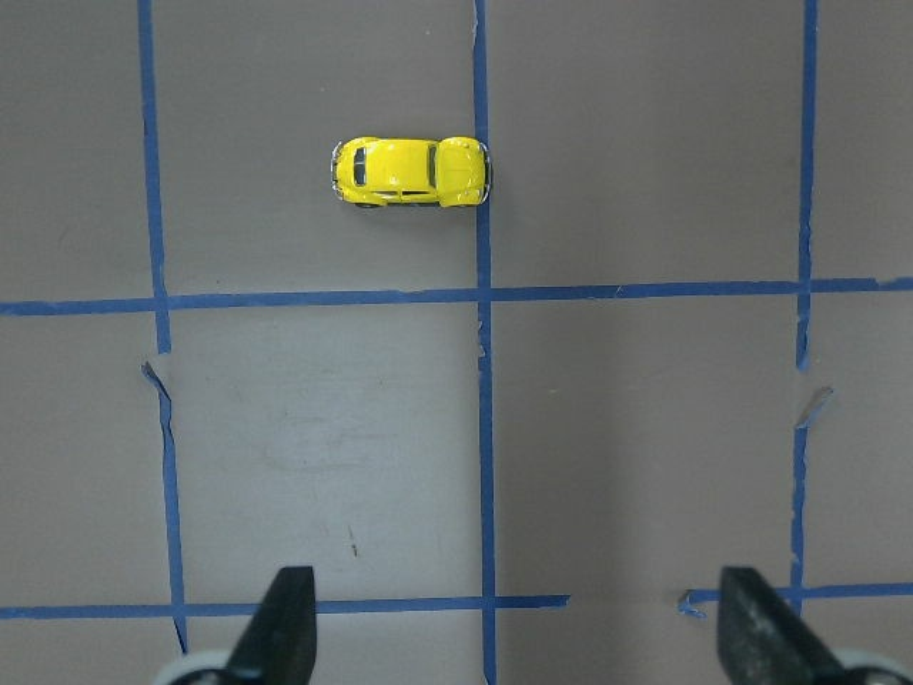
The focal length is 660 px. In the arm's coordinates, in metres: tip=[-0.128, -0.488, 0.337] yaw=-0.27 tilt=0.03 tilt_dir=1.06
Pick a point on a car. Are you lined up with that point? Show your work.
Car: at (411, 171)
Where the gripper would land: (474, 386)
Error right in the image ≈ -0.042 m
Error up in the image ≈ 0.153 m
Image right, in the arm's axes = (cos(yaw), sin(yaw)) = (cos(-0.27), sin(-0.27)) = (0.964, -0.267)
Image up, in the arm's axes = (-sin(yaw), cos(yaw)) = (0.267, 0.964)
Move = error right * image right + error up * image up = -0.042 * (0.964, -0.267) + 0.153 * (0.267, 0.964) = (0.000, 0.159) m
Goal = tip + move = (-0.128, -0.488) + (0.000, 0.159) = (-0.128, -0.329) m
Length of the move = sqrt(0.000^2 + 0.159^2) = 0.159 m
Lined up (within 0.02 m)? 0.159 >= 0.02, so no
